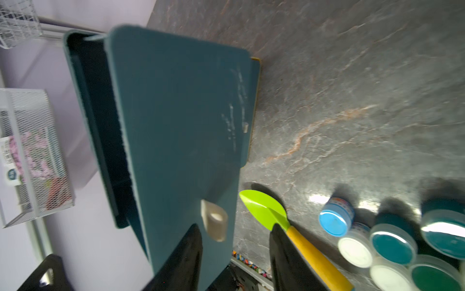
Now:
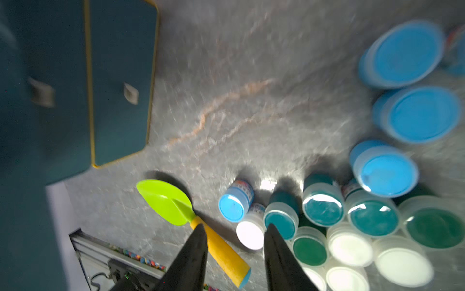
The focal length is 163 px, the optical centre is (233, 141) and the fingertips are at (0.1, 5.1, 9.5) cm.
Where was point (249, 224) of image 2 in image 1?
[354, 241]
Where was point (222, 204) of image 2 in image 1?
[323, 218]
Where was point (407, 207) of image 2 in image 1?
out of view
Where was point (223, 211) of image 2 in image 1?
[324, 225]
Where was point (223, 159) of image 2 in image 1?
[319, 177]
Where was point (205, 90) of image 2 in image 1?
[300, 118]
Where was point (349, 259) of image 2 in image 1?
out of view
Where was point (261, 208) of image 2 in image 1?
[364, 227]
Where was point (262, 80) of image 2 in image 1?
[361, 107]
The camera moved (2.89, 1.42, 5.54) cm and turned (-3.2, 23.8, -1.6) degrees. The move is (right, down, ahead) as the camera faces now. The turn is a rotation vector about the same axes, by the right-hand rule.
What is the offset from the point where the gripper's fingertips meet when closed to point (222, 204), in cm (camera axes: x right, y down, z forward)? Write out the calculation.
In image 1: (323, 218)
Lens distortion: small
Without the rotation = (323, 218) rotated by (3.2, -23.8, 1.6) degrees = (245, 200)
Shift in x = 245 − 222 = 23 px
Pixels from centre = 245 − 233 = 12 px
Depth = (focal length × move right − pixels from centre × move ahead) ÷ shift = (163 × 2.89 − 12 × 5.54) ÷ 23 = (471.07 − 66.48) ÷ 23 = 404.59 ÷ 23 = 17.6 cm
Right of the camera ≈ -1.1 cm
Down from the camera ≈ 6.3 cm
From the fingertips = (right, down, depth) − fingertips = (-1.1, 6.3, 17.6) − (0.1, 5.1, 9.5) = (-1.2, 1.2, 8.1) cm
Between the fingers? no
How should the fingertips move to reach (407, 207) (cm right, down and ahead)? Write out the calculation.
In image 1: out of view, so can't triangulate
Estimated depth ≈ 12.3 cm
Right of the camera ≈ 13.1 cm
Down from the camera ≈ 4.7 cm
From the fingertips = (right, down, depth) − fingertips = (13.1, 4.7, 12.3) − (0.1, 5.1, 9.5) = (13.0, -0.4, 2.8) cm
Between the fingers? no
